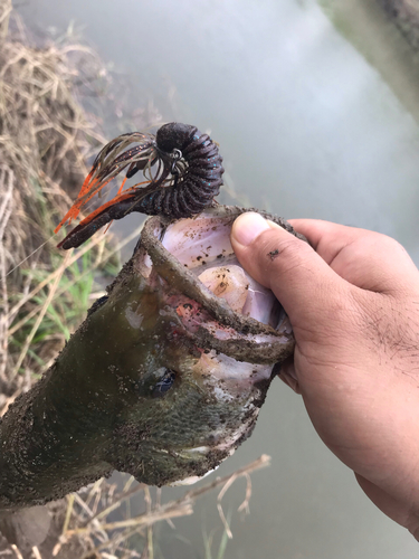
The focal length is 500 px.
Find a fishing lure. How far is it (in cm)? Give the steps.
Pixel: (160, 187)
Edge pixels: (55, 229), (218, 151)
Size in pixels = √((218 - 55)² + (229 - 151)²) = 181 px
Physical size ≈ 8.5 cm
Distance from the camera = focal length · physical size / size in pixels = 500 · 8.5 / 181 = 23.5 cm
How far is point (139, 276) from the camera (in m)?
0.222
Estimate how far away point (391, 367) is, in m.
0.237
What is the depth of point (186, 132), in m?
0.225
